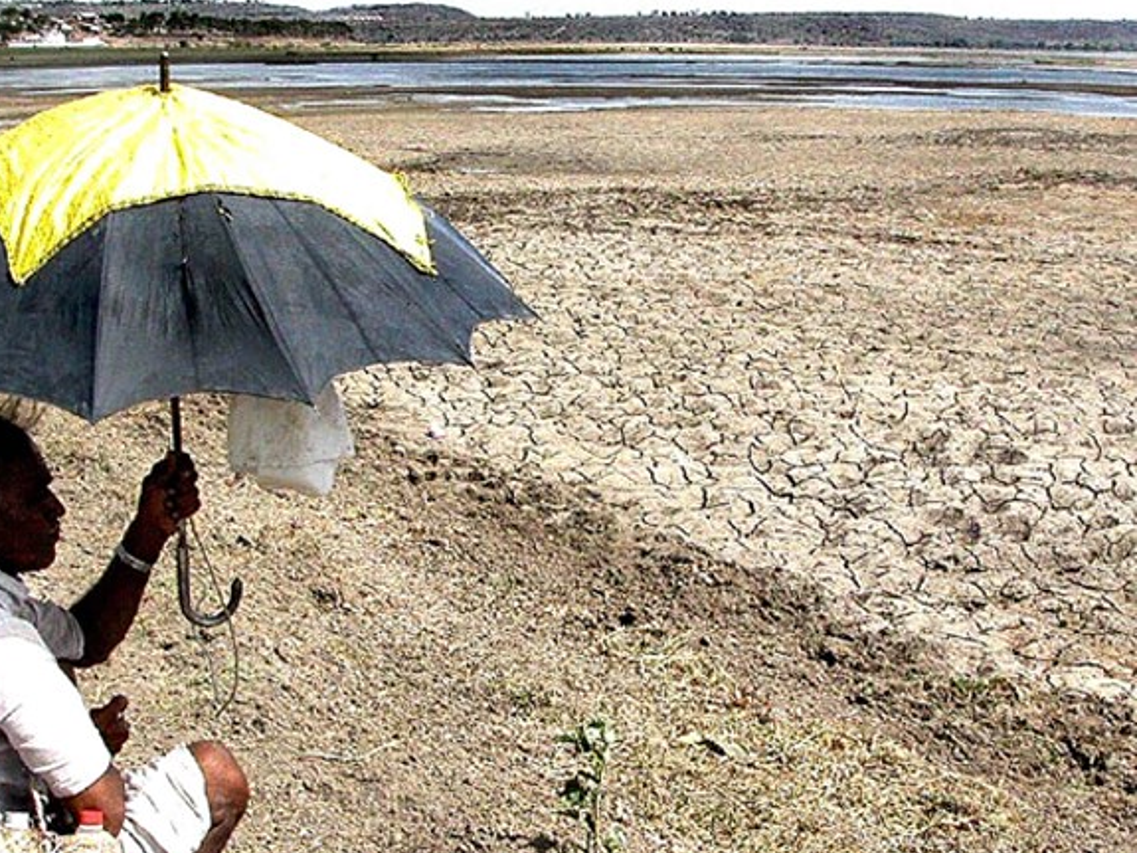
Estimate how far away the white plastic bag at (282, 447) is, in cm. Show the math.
Endpoints: (227, 440), (352, 440)
Actual span ≈ 26.1 cm
Apparent span = 352 - 227 = 125 px
Focal length ≈ 1590 px
Distance = focal length × actual span / apparent span = 1590 × 26.1 / 125 = 332.0 cm
